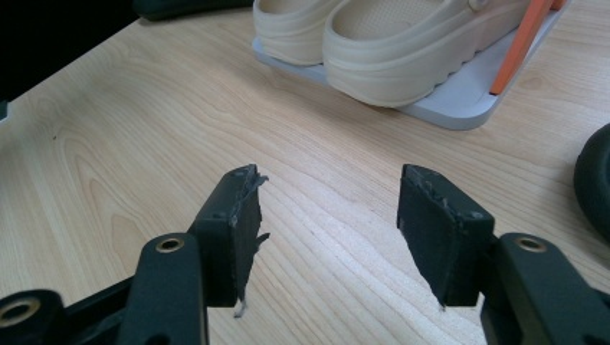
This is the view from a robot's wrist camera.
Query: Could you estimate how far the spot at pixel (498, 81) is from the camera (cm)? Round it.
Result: 21cm.
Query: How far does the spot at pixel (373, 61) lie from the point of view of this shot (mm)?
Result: 200mm.
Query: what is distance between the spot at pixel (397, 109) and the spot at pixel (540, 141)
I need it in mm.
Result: 94mm.
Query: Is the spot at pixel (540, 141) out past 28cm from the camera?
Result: No.
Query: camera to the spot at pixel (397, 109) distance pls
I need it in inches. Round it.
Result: 10in.
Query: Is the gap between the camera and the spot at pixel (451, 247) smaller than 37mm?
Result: No.
